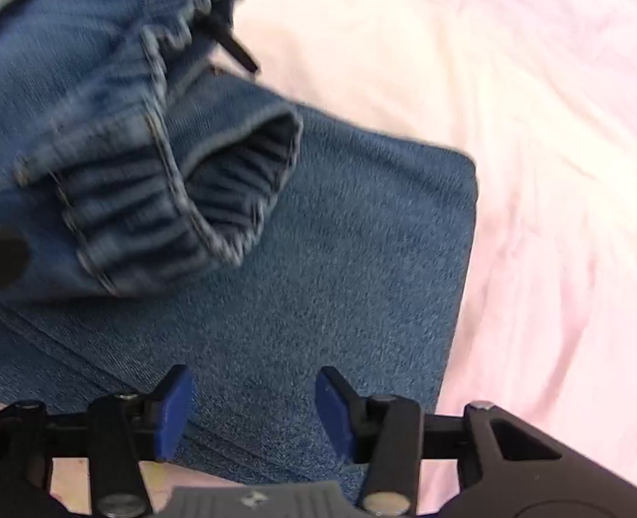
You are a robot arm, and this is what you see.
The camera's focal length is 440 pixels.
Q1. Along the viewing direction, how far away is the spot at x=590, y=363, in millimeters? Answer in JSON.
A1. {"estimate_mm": 307}

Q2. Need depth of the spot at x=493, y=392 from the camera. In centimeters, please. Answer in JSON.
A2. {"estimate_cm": 27.7}

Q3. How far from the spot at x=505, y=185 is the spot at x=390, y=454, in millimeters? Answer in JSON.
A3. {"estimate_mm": 338}

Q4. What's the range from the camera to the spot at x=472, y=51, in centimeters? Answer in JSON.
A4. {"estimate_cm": 42.4}

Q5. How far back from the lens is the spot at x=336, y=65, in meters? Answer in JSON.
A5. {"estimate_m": 0.368}

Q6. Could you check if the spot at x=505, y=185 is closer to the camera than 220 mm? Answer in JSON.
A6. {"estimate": false}

